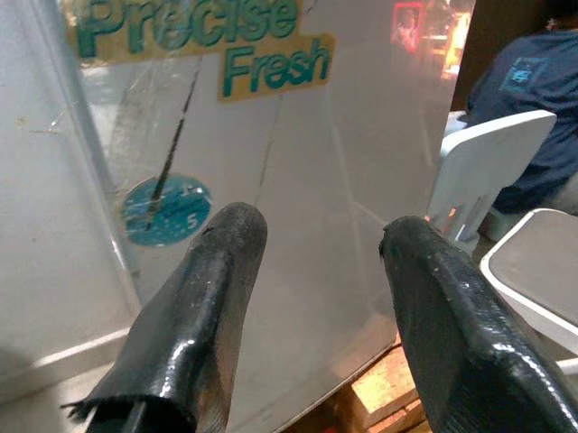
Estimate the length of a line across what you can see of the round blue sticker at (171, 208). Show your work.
Real span: about 6.8 cm
Edge pixels: (125, 220), (210, 199)
Span in pixels = sqrt((210 - 125)^2 + (220 - 199)^2) = 88 px
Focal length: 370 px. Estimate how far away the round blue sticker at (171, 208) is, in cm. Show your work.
Depth = focal length * real span / span in pixels = 370 * 6.8 / 88 = 28.6 cm
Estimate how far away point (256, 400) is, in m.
0.510
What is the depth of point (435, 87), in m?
0.422
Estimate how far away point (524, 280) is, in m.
0.633
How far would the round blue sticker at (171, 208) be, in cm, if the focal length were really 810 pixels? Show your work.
Depth = focal length * real span / span in pixels = 810 * 6.8 / 88 = 62.6 cm
